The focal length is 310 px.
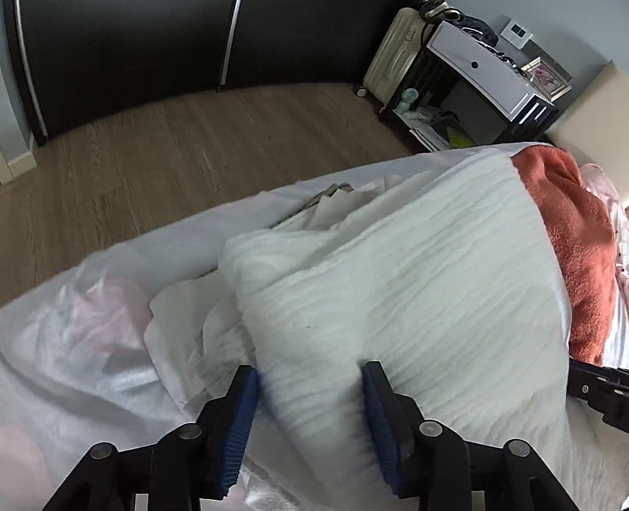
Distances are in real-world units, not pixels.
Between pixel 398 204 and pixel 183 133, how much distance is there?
1.10 metres

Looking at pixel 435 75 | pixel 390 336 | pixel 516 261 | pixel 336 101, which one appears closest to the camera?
pixel 390 336

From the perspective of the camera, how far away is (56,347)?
0.575ft

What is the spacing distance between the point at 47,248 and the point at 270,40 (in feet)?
3.61

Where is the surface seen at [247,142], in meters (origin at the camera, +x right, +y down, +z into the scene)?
(-0.242, -0.422, 1.074)

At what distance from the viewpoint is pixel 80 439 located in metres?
0.15

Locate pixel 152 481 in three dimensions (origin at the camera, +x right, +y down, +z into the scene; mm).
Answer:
(-36, 49, 48)

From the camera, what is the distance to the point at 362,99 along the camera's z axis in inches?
57.97

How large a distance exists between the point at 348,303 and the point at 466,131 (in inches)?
63.27

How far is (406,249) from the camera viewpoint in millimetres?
133

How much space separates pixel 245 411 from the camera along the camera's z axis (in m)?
0.09

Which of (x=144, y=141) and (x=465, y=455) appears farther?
(x=144, y=141)

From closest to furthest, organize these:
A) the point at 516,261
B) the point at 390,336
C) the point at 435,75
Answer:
1. the point at 390,336
2. the point at 516,261
3. the point at 435,75

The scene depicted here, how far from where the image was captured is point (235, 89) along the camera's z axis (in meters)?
1.21

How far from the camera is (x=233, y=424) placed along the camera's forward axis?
0.248 feet

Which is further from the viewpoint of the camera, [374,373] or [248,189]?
[248,189]

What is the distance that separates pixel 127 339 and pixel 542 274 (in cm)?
29.6

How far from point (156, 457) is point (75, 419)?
0.18 metres

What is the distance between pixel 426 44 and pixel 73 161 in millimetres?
1369

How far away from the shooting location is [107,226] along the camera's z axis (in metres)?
0.76

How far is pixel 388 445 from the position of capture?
7.3 centimetres

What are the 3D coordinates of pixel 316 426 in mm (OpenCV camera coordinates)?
(1, 61, 98)

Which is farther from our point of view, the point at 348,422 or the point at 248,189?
the point at 248,189
